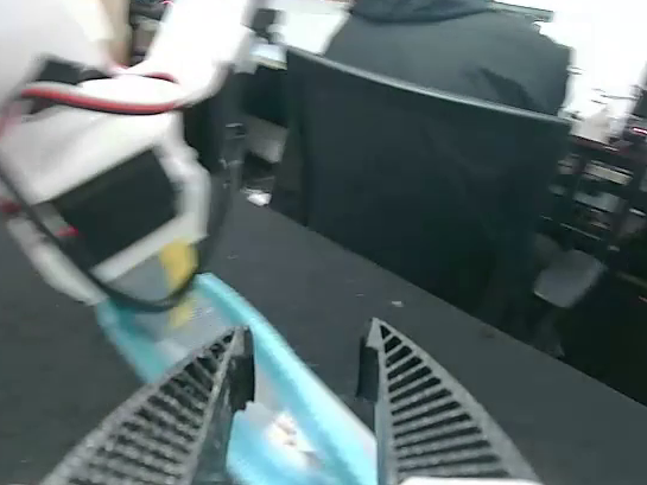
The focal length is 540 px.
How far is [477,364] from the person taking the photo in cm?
44.2

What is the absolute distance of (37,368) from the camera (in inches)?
13.68

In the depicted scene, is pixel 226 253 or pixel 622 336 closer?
pixel 226 253

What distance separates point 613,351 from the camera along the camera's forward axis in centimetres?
131.6

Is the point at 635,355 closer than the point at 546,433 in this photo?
No

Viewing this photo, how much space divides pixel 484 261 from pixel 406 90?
0.814 feet

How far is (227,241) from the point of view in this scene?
0.551m

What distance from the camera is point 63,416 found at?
31.8 cm

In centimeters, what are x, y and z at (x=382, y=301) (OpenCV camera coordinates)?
(5.5, 5.5, 49.8)

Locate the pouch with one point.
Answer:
(283, 388)

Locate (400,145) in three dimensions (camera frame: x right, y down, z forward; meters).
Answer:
(0.101, -0.128, 0.712)

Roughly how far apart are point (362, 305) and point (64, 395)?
0.835 ft

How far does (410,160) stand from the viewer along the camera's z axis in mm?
712

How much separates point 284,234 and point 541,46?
1.385 feet

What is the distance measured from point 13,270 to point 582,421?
0.459 m

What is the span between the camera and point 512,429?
38.4 cm

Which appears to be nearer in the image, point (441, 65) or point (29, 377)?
point (29, 377)

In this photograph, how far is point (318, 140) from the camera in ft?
2.565
